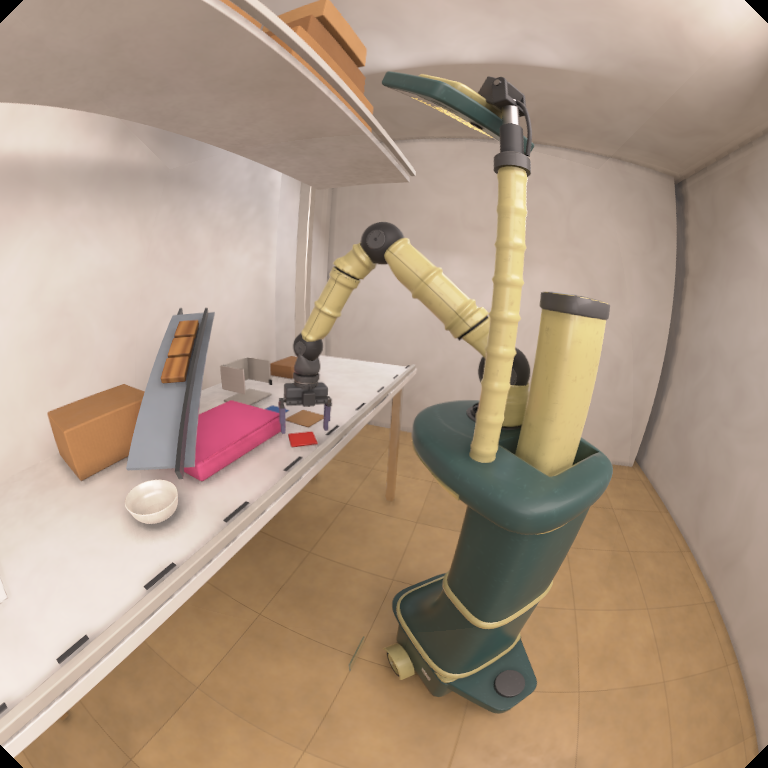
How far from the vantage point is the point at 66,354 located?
73.5 cm

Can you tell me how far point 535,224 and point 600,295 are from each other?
0.745 meters

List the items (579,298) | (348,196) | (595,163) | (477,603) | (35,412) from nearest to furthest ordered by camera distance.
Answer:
1. (579,298)
2. (477,603)
3. (35,412)
4. (595,163)
5. (348,196)

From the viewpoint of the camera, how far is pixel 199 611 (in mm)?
963

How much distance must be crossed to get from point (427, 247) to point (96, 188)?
7.337 ft

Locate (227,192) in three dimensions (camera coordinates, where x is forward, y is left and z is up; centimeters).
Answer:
(132.1, 82.5, 101.0)

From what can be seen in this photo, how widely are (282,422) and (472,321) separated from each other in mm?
533

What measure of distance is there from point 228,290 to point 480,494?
1607 millimetres

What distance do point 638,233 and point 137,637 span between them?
10.430 ft

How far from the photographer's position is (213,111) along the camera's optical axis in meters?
0.611

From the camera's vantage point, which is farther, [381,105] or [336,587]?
[381,105]

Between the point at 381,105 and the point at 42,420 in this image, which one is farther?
the point at 381,105

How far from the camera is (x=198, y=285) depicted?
1.320 metres

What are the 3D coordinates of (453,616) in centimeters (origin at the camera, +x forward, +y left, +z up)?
(64.1, -17.6, -58.9)

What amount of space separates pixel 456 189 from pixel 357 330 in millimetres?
1471

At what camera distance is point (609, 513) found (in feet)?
5.483

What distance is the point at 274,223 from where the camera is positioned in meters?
1.746

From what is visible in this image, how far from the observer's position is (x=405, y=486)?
6.752 feet

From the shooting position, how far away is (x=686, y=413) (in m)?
1.601

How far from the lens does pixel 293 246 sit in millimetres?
2154

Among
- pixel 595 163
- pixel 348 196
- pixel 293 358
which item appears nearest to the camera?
pixel 293 358

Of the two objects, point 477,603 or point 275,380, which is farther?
point 275,380

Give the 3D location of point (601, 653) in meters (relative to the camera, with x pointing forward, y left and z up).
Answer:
(0.766, -0.924, -1.145)
